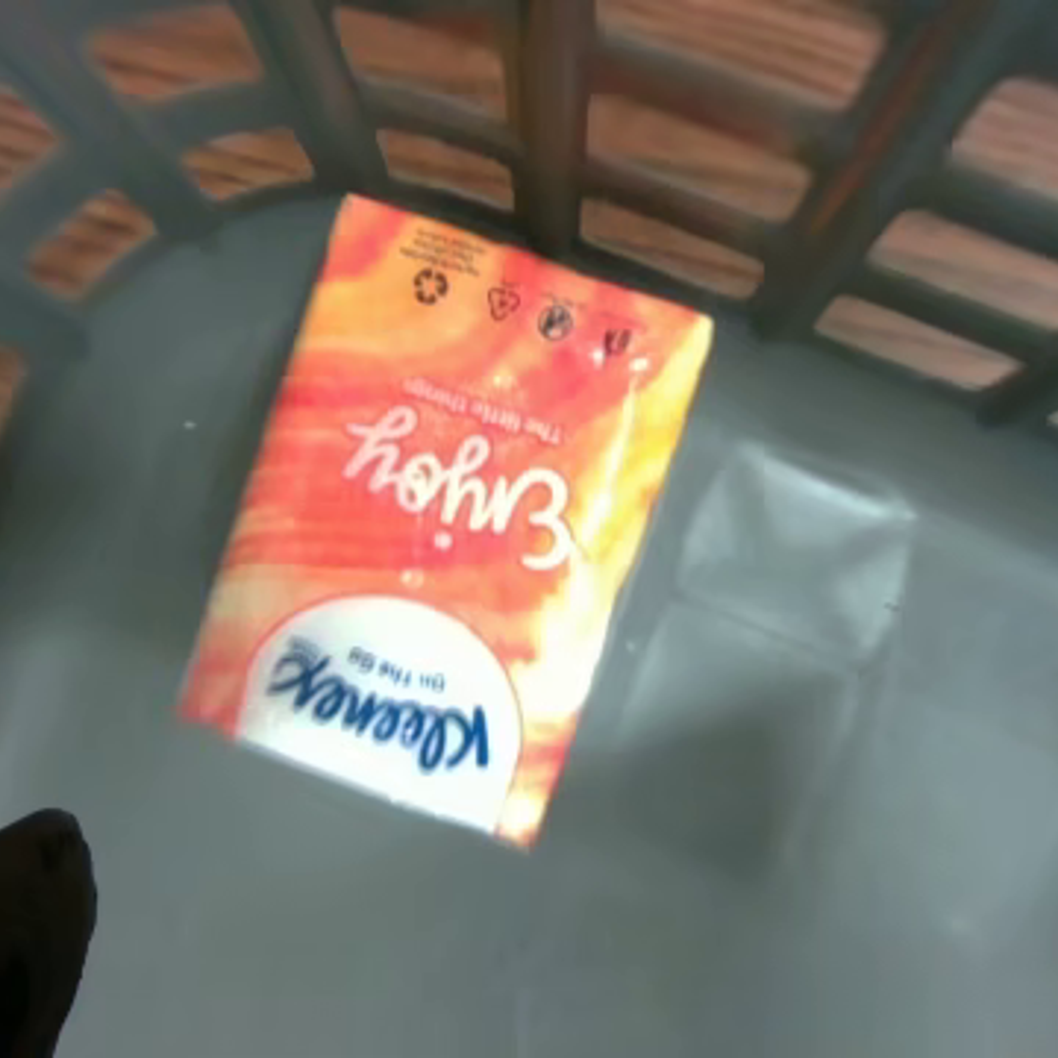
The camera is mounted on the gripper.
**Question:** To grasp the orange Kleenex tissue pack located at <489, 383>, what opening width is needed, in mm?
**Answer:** Looks like 52 millimetres.

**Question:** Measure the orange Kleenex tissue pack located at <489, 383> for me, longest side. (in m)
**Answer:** Estimated 0.075 metres.

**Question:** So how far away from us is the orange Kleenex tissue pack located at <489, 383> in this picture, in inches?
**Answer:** 5.1 inches, roughly.

